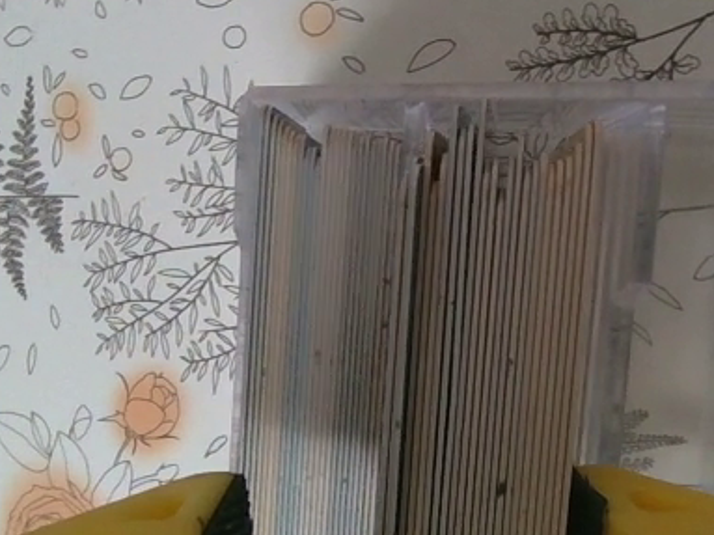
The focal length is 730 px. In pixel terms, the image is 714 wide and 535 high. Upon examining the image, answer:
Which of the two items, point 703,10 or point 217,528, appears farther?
point 703,10

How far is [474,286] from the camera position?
0.313 ft

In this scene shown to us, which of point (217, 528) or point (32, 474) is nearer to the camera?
point (217, 528)

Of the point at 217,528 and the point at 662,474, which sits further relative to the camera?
the point at 662,474

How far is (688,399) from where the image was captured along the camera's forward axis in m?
0.136

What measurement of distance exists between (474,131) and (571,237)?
19 millimetres

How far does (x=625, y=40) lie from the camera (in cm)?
13.5

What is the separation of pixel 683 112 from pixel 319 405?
8.6 centimetres

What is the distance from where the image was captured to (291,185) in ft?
0.342

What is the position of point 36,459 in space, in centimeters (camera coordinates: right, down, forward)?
(-9.0, 5.4, 21.2)

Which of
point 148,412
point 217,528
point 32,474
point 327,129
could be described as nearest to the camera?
point 217,528

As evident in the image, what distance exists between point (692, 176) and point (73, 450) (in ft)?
0.564

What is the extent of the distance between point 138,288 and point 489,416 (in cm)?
12.1

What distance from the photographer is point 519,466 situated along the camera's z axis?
0.096m

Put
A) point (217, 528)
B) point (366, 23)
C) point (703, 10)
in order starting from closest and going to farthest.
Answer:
point (217, 528) < point (703, 10) < point (366, 23)

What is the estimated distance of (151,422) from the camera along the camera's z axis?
0.633 ft

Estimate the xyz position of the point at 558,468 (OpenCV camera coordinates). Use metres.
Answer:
(0.026, 0.026, 0.094)

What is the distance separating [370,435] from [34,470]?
149mm

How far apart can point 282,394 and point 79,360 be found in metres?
0.116

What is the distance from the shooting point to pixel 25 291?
209mm

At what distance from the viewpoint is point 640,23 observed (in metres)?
0.133

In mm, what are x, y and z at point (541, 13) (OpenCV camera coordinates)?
(37, -51, 141)

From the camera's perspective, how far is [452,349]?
9.7cm
